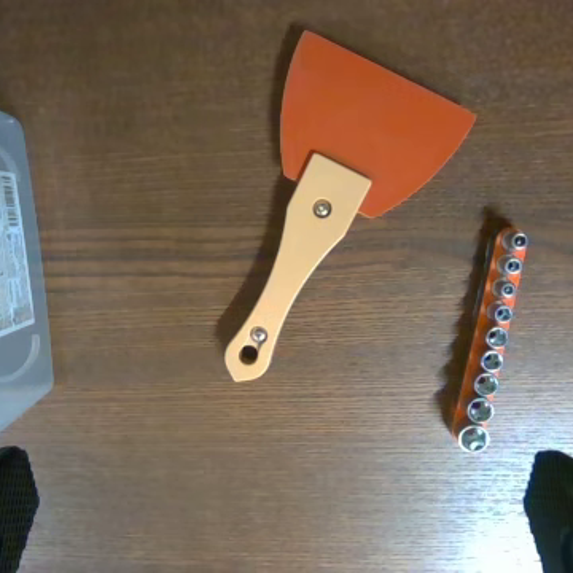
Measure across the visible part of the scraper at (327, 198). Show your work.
Physical span ≈ 18.3 cm
Endpoints: (236, 381), (390, 72)
Span in pixels = √((390 − 236)² + (381 − 72)²) = 345 px
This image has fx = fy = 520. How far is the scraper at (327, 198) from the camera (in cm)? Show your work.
Depth = focal length × physical span / span in pixels = 520 × 18.3 / 345 = 27.6 cm
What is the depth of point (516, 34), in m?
0.27
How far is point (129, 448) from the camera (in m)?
0.31
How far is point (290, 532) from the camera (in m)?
0.31
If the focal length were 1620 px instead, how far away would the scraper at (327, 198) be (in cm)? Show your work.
Depth = focal length × physical span / span in pixels = 1620 × 18.3 / 345 = 85.9 cm
